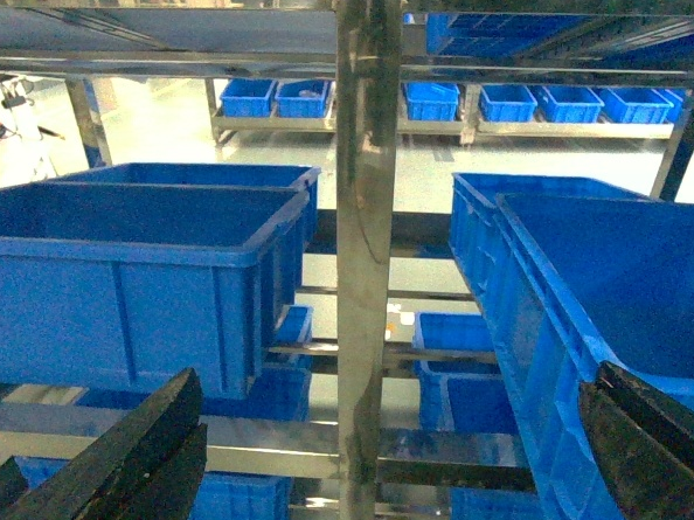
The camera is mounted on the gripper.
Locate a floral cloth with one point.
This image doesn't seem to have a floral cloth in it.

what is distance between the shelf at (368, 269) and the spot at pixel (113, 170)
Taking depth into account, the shelf at (368, 269) and the spot at pixel (113, 170) are 899 millimeters apart.

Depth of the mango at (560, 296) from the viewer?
I can't find the mango in this picture.

